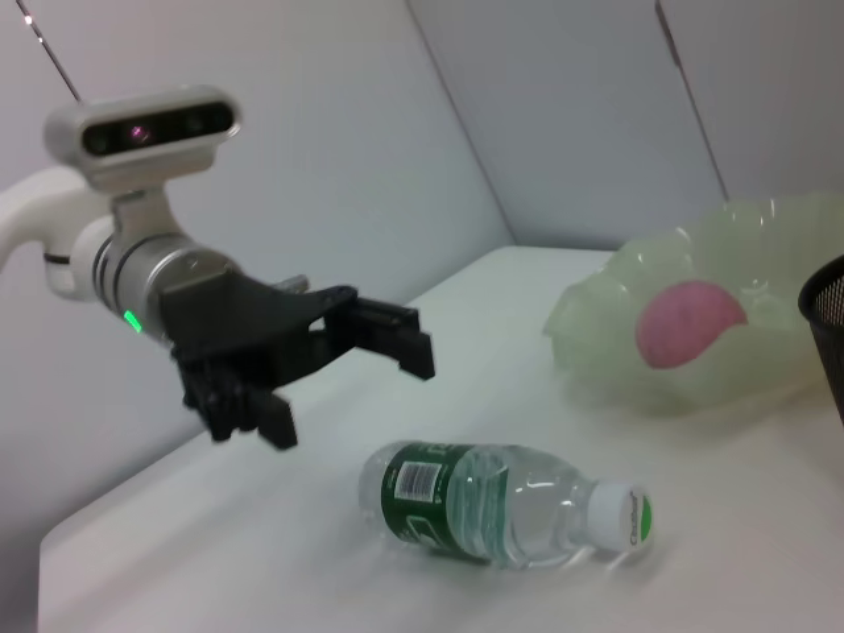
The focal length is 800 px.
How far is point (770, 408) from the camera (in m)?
0.452
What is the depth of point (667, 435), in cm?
47.1
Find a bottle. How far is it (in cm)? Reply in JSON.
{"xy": [501, 507], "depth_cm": 40.1}
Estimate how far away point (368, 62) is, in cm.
90.5
